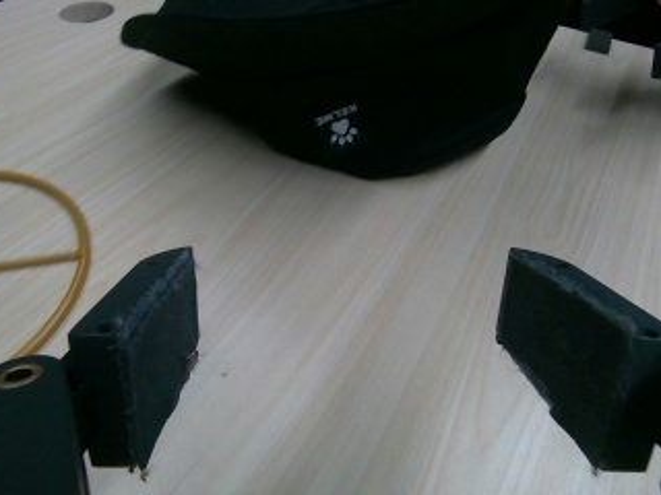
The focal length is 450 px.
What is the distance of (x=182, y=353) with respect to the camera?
0.087m

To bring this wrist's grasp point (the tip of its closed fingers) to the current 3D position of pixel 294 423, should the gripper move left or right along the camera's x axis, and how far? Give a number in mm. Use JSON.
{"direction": "left", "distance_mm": 19}

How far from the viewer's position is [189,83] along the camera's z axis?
1.129 ft

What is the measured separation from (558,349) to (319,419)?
124 millimetres

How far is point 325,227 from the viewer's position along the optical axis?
256 mm

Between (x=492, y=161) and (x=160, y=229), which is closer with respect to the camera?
(x=160, y=229)

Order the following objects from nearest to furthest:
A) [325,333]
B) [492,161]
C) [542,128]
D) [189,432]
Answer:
[189,432] < [325,333] < [492,161] < [542,128]

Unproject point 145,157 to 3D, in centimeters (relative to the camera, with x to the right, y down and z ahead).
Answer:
(-12.0, -5.8, 28.4)

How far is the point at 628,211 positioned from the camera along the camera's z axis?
0.285 metres

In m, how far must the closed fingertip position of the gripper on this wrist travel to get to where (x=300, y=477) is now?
0.101

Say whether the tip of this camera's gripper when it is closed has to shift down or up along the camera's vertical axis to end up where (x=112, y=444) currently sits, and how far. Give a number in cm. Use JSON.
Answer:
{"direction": "down", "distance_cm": 2.4}

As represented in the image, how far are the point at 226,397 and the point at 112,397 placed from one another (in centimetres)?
12.9

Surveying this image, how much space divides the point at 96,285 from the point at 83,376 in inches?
6.79

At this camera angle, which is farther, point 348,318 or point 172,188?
point 172,188

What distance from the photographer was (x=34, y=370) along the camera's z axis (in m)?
0.064

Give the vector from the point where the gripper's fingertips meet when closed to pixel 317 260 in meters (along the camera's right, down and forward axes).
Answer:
(-0.012, 0.000, 0.126)

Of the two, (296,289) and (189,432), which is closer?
(189,432)

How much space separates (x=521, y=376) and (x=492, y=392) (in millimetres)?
17

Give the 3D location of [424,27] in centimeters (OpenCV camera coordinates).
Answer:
(4.6, -10.8, 22.1)

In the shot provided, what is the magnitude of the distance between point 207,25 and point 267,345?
164 mm

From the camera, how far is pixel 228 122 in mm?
314

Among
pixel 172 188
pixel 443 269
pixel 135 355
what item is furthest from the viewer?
pixel 172 188

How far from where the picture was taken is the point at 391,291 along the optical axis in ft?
0.760

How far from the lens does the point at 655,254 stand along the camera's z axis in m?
0.263

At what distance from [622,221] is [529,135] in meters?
0.091

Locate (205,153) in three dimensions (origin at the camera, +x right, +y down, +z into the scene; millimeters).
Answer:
(-82, -62, 291)

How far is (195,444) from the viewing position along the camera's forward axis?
0.575 feet
